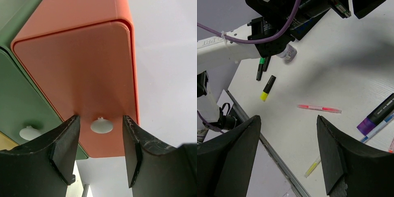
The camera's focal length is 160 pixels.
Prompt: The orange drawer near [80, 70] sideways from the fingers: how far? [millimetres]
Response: left 11

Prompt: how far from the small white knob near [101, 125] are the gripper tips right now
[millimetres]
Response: 8

